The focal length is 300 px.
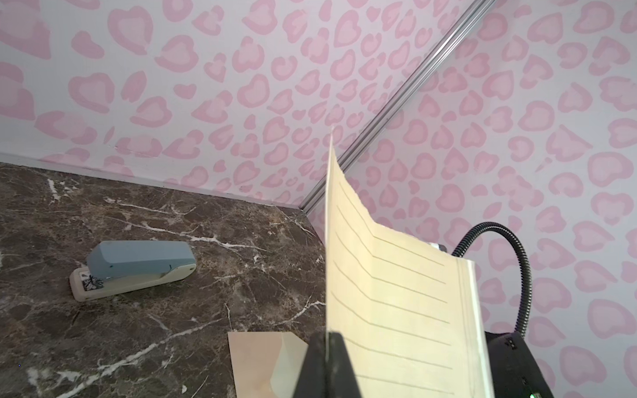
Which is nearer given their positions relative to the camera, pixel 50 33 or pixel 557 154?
pixel 50 33

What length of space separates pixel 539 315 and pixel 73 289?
83.9 centimetres

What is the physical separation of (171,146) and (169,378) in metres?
0.382

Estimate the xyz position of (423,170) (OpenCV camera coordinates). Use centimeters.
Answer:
(29.4, -7.6, 81.8)

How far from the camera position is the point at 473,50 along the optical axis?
77.3cm

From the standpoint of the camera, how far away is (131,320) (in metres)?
0.399

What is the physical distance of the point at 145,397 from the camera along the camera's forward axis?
35.6 cm

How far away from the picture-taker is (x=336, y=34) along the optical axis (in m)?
0.611

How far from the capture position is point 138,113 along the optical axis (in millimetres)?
508

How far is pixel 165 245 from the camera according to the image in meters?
0.441

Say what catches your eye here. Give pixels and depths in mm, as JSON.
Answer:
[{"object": "envelope", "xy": [261, 377], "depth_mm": 471}, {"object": "blue-grey stapler", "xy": [132, 269], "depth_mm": 390}]

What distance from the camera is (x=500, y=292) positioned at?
2.276 ft

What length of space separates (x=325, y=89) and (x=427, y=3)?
31.3 cm

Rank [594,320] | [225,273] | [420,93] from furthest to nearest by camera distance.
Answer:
[420,93] > [594,320] > [225,273]

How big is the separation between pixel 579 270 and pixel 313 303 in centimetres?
57.0

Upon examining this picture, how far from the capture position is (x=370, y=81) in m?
0.765

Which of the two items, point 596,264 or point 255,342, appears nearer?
point 255,342

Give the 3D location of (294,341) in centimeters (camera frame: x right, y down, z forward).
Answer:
(-4.4, 24.5, 56.7)
